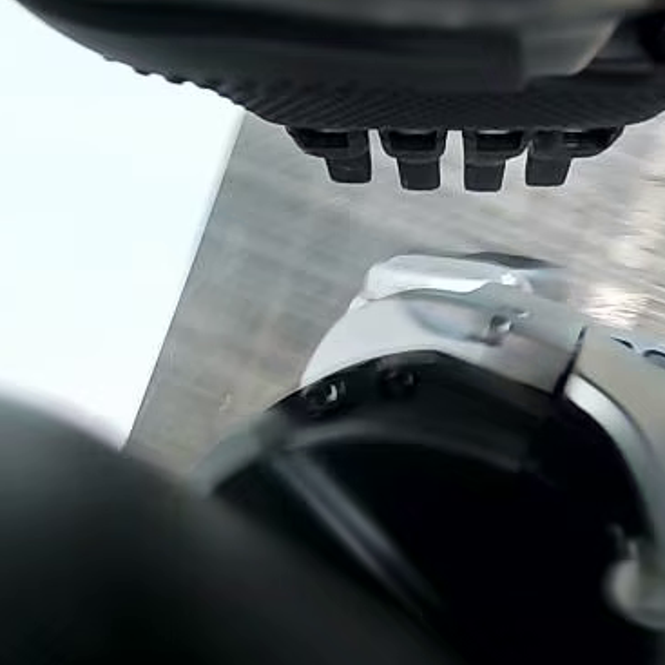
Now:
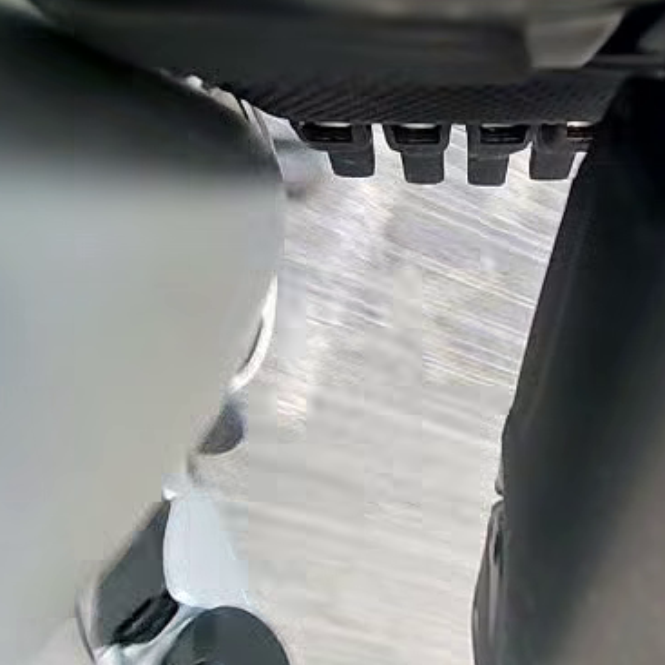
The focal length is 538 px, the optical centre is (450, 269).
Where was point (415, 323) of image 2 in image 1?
hidden
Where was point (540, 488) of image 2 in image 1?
on the gripper
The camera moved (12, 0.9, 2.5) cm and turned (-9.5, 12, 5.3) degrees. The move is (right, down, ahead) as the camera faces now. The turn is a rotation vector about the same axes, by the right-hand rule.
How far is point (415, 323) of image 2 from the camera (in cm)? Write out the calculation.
In image 1: hidden, so can't triangulate
Estimated depth ≈ 64.3 cm
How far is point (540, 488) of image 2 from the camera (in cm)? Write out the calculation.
In image 1: it moves with the camera, so can't triangulate
Estimated depth ≈ 6.1 cm
